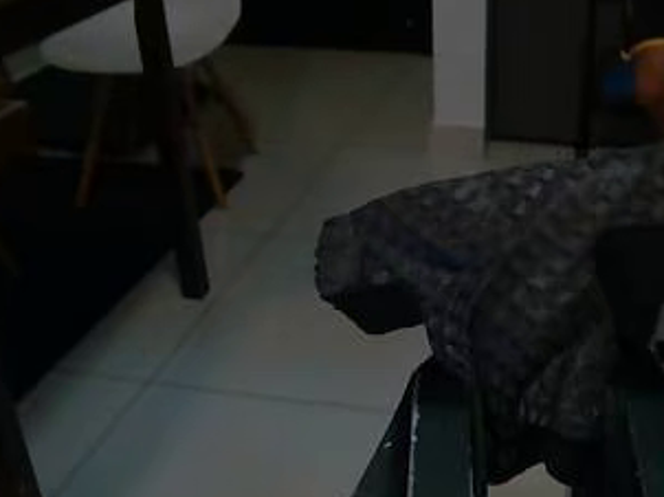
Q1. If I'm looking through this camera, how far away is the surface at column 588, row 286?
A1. It's about 9.0 cm away.

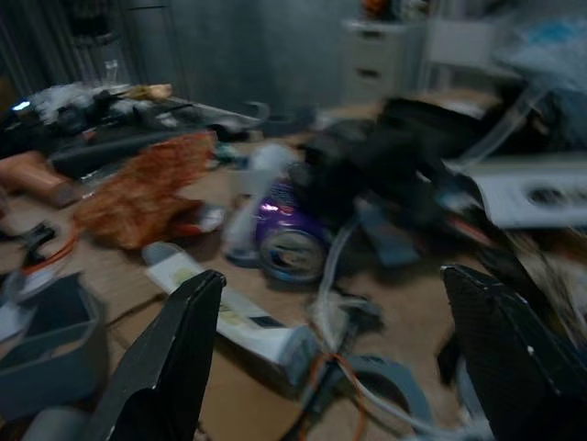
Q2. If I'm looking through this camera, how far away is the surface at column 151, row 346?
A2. It's about 7.2 cm away.

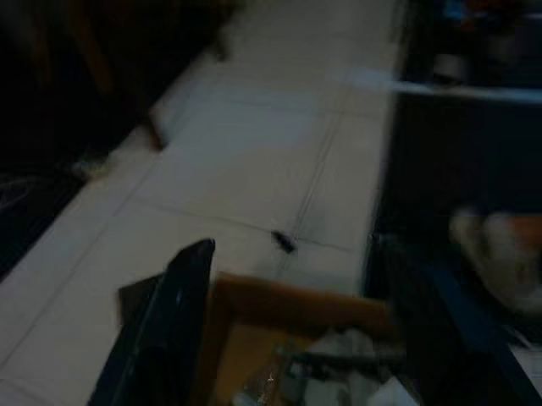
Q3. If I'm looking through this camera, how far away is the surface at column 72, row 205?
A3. It's about 107.6 cm away.

